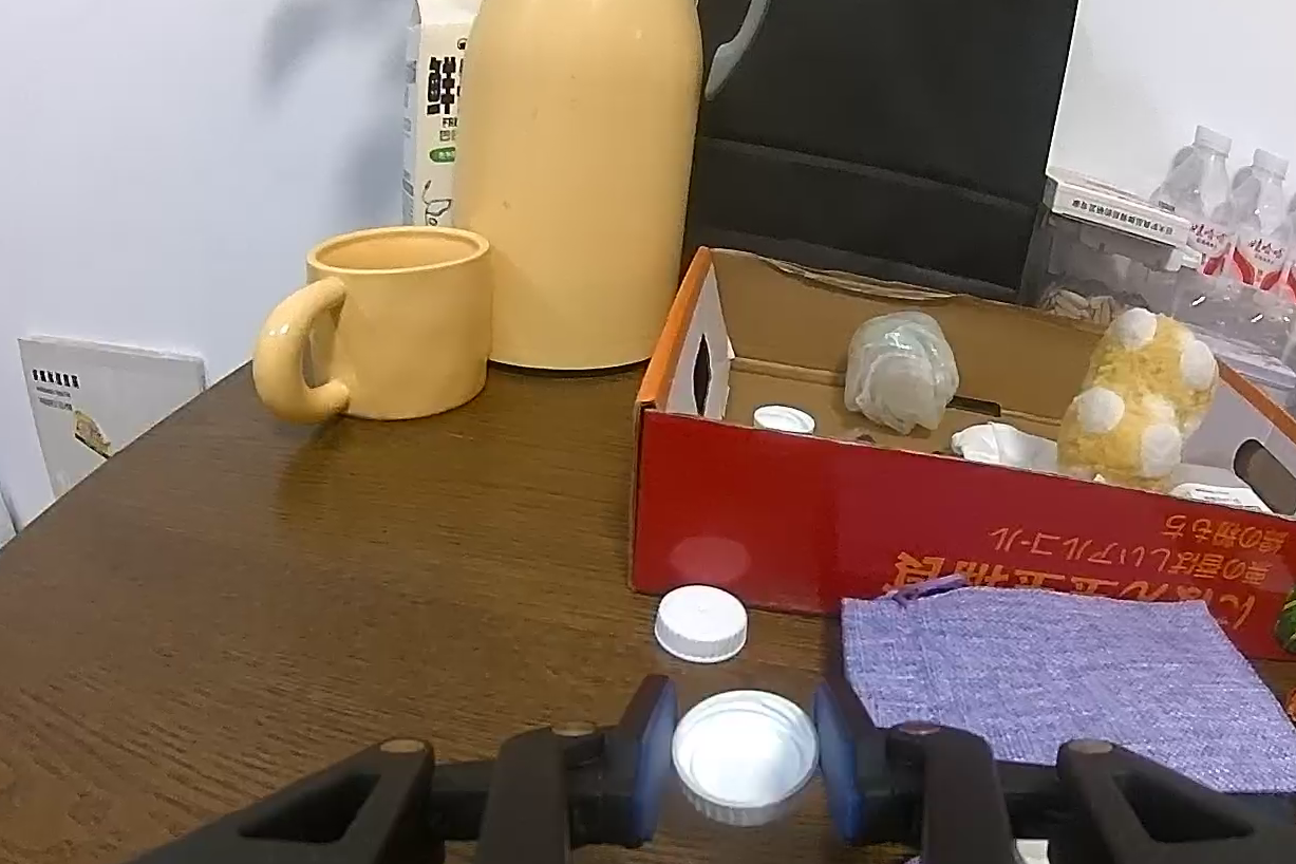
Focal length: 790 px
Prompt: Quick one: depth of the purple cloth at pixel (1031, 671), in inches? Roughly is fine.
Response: Roughly 9 in

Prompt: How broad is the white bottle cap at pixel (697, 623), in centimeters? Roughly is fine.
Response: Roughly 3 cm

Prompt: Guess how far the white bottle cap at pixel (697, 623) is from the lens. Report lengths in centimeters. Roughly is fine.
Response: Roughly 25 cm

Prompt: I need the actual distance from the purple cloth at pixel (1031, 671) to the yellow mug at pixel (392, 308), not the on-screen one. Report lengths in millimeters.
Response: Roughly 299 mm

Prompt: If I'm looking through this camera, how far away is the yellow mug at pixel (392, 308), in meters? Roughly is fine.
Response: Roughly 0.32 m

